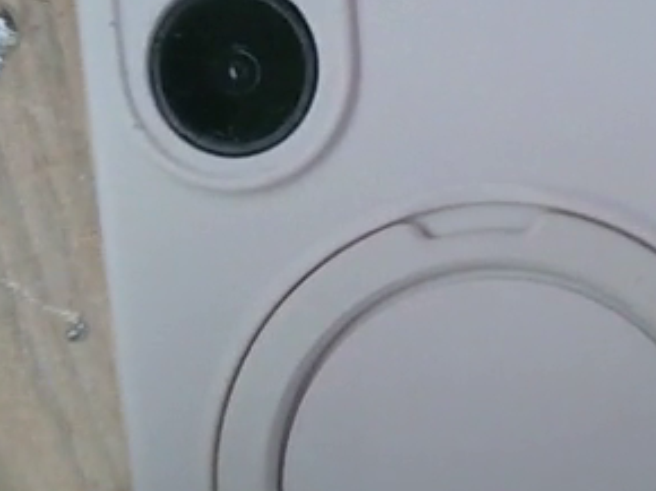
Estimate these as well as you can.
**Question:** What's the camera depth reading for point (245, 455), in cm? Round it.
**Answer:** approx. 9 cm

**Question:** Depth estimate for point (157, 302), please. Report lengths in cm. Round it.
**Answer:** approx. 9 cm

**Question:** What's the distance to point (141, 107) from the camera position, in cm? Round it.
**Answer:** approx. 9 cm

**Question:** What's the distance to point (349, 268) from the camera position, in cm? Round it.
**Answer:** approx. 9 cm

